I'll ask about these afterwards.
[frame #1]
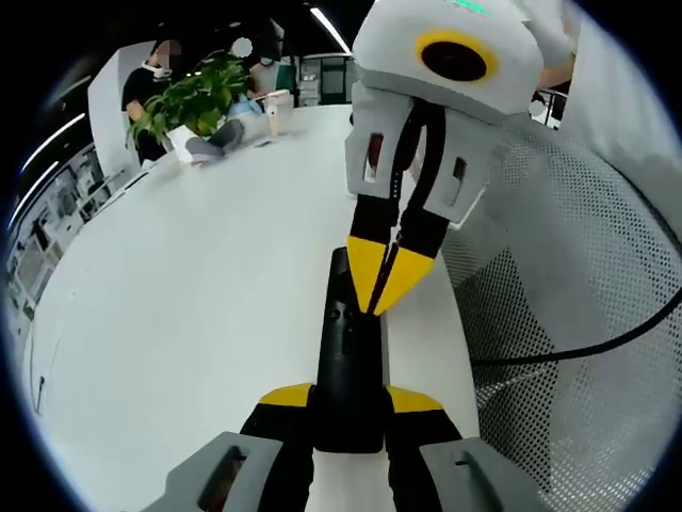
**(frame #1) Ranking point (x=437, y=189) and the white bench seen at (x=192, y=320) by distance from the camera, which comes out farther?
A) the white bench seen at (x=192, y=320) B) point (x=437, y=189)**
A

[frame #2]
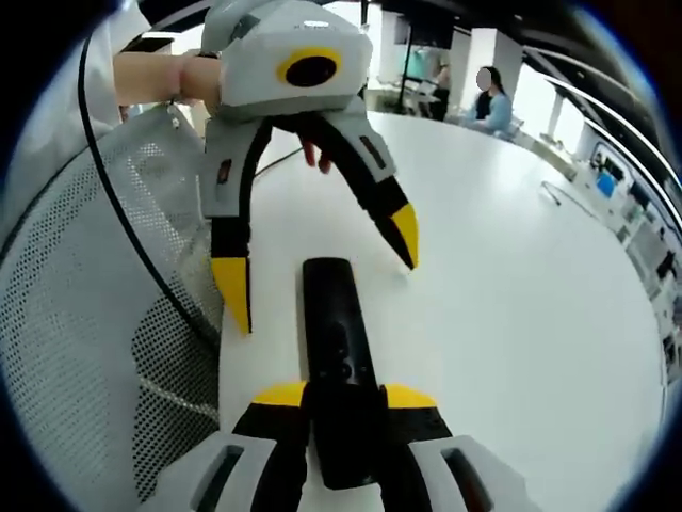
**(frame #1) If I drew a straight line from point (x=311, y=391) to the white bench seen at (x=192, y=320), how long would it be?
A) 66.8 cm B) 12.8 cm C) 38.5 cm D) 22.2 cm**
B

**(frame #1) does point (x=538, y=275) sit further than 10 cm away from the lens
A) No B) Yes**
B

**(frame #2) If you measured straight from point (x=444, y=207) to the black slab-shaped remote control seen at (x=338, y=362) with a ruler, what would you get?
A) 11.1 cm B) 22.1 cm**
B

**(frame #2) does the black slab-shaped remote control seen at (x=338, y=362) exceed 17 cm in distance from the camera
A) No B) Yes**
A

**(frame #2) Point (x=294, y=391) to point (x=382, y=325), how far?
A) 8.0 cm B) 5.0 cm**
A

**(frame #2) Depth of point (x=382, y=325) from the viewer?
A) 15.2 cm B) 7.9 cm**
A

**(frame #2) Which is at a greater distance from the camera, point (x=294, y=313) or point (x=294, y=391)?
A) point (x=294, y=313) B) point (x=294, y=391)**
A

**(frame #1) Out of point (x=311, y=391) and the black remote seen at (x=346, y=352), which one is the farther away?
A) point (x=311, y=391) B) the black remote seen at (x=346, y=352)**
B

